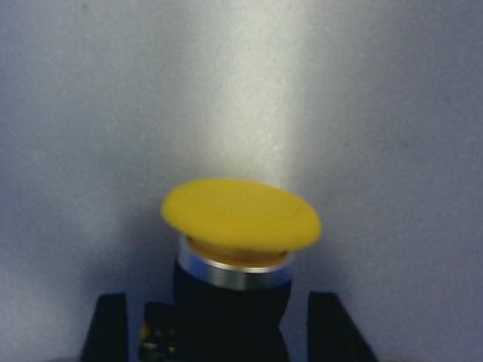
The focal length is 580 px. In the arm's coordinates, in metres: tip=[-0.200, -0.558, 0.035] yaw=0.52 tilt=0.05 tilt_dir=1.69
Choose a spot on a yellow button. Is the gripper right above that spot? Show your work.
Yellow button: pixel (223, 212)
Spot straight below the gripper: (216, 326)
Error right in the picture: about 0.002 m
Error up in the picture: about 0.035 m
Picture right, in the arm's axes = (cos(yaw), sin(yaw)) = (cos(0.52), sin(0.52)) = (0.868, 0.497)
Picture up, in the arm's axes = (-sin(yaw), cos(yaw)) = (-0.497, 0.868)
Move = error right * picture right + error up * picture up = 0.002 * (0.868, 0.497) + 0.035 * (-0.497, 0.868) = (-0.016, 0.031) m
New position = tip + move = (-0.200, -0.558) + (-0.016, 0.031) = (-0.216, -0.527) m
Distance to move = sqrt((-0.016)^2 + 0.031^2) = 0.035 m
Lined up (within 0.02 m)? 0.035 >= 0.02, so no
